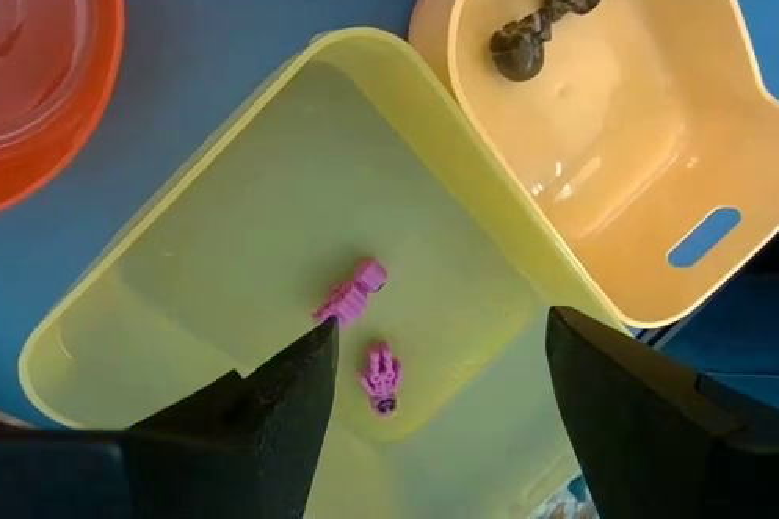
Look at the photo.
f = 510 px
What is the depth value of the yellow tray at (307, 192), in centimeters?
19.2 centimetres
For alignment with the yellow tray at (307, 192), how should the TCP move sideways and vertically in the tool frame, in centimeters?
3.9 centimetres left; 0.7 centimetres up
